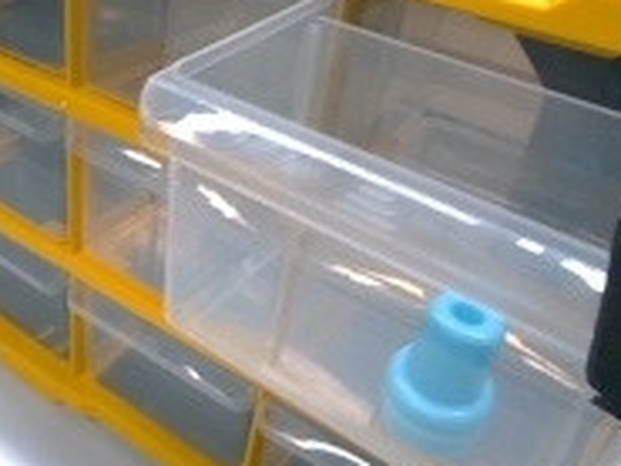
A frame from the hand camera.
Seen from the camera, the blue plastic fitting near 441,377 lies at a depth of 17.5 cm.
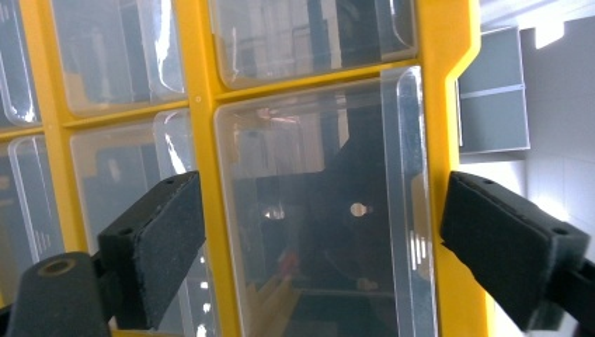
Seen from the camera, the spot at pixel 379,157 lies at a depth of 11.6 cm.
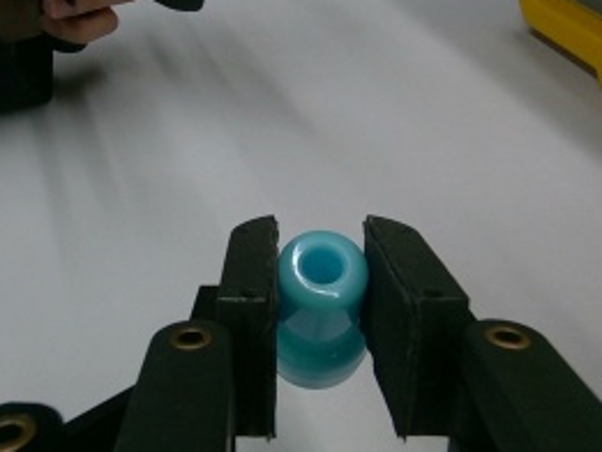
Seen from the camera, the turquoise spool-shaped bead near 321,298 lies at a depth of 9.2 cm.
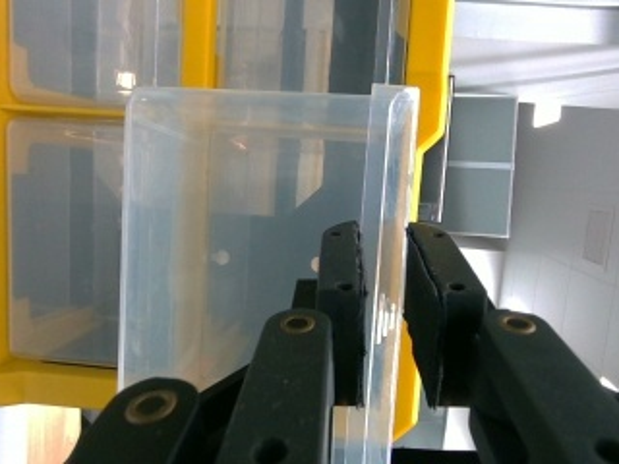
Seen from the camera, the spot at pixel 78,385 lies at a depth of 20.2 cm.
